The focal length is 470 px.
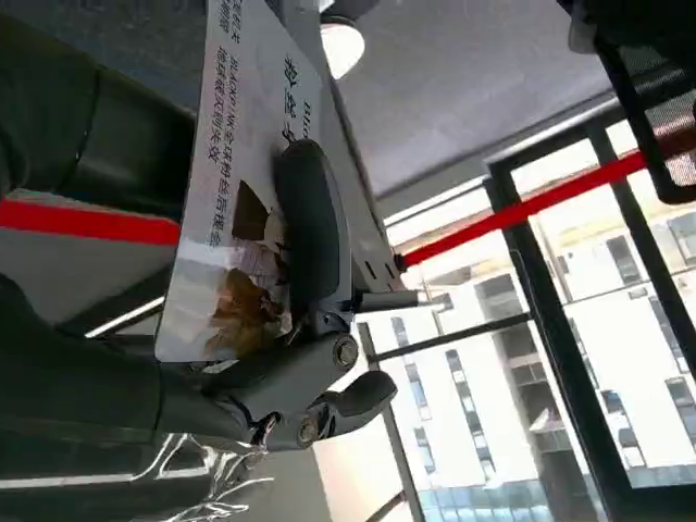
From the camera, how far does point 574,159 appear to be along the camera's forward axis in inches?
137.56

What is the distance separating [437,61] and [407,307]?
1.388 m

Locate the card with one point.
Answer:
[246,184]

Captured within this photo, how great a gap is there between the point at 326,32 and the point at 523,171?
2.420 meters

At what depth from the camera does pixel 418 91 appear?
2334 mm

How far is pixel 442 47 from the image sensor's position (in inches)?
80.17

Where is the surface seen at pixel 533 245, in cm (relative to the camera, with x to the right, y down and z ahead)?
(130.3, -11.1, 343.9)

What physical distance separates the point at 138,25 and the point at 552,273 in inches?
117.48

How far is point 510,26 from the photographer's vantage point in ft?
6.708

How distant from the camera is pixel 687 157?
916mm

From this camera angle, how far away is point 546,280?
3375 millimetres

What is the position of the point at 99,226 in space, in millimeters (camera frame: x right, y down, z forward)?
(-409, -56, 742)

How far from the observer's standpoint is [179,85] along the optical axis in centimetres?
172.9

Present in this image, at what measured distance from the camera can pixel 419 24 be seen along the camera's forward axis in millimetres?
1842

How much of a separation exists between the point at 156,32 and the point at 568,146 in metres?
2.959
